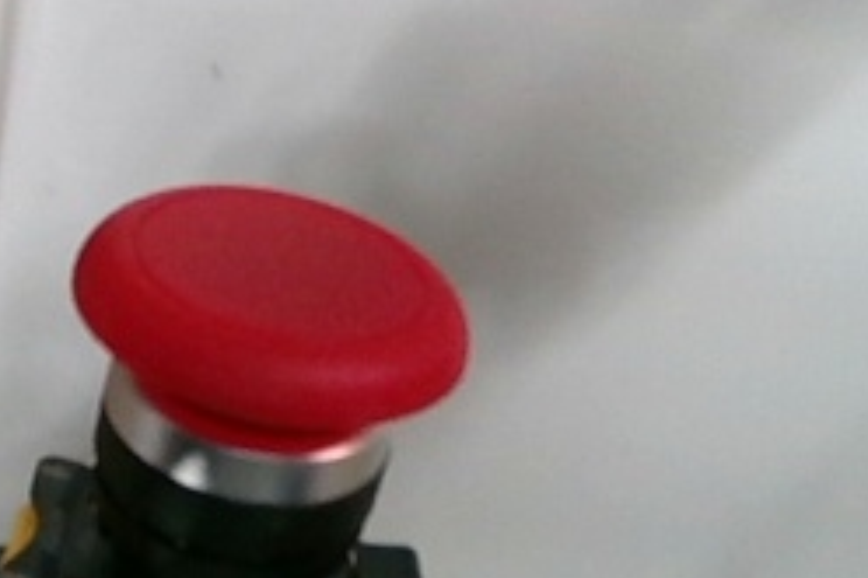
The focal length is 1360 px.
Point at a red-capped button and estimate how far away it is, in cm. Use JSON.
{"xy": [267, 313], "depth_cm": 12.5}
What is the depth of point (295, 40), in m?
0.20
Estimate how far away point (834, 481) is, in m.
0.21
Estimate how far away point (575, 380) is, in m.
0.21
